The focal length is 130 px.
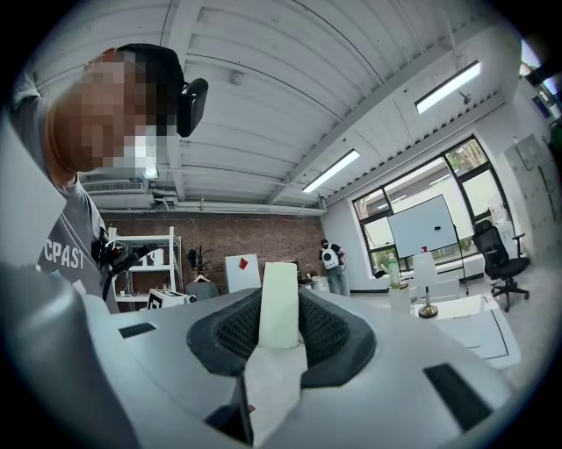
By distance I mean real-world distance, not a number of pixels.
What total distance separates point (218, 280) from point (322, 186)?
10.332ft

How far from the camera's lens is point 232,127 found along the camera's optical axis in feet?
4.430

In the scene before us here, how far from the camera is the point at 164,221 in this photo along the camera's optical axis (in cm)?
205.8

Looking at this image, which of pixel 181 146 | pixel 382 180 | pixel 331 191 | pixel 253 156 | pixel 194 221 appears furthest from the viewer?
pixel 331 191

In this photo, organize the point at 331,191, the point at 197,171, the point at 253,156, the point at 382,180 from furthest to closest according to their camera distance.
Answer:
the point at 331,191 → the point at 382,180 → the point at 253,156 → the point at 197,171

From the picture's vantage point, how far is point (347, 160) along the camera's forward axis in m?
1.750

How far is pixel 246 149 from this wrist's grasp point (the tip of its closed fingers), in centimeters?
205.1

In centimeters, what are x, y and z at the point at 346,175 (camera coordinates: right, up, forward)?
(151.4, 112.8, 288.3)

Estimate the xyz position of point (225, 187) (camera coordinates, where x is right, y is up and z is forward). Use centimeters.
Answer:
(-115.3, 72.4, 249.8)

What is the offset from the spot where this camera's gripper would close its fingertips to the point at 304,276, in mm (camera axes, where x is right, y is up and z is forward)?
(573, -1353, 3213)

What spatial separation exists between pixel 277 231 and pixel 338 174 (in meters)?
1.995

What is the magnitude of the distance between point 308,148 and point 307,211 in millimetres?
1956

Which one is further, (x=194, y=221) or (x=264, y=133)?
(x=194, y=221)

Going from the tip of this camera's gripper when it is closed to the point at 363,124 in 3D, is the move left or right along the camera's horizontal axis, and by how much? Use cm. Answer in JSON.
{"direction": "right", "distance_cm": 118.5}

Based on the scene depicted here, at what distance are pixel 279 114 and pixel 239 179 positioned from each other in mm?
1390

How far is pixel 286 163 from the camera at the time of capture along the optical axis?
2.196 meters

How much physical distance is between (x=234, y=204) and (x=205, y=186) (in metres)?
0.681

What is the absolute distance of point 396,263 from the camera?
0.654 meters

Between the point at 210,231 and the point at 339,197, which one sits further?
the point at 339,197

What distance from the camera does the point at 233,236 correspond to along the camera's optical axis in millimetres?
2715

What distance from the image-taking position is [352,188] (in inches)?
128.17

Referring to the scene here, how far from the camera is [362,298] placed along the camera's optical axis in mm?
2649

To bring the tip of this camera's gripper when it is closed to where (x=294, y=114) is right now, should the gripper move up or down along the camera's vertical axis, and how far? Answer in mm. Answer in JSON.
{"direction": "up", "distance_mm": 1359}

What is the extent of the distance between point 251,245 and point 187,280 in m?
1.457

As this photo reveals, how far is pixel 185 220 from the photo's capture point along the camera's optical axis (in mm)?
2292

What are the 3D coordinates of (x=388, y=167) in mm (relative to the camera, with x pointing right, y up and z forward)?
(2411, 1282, 2422)
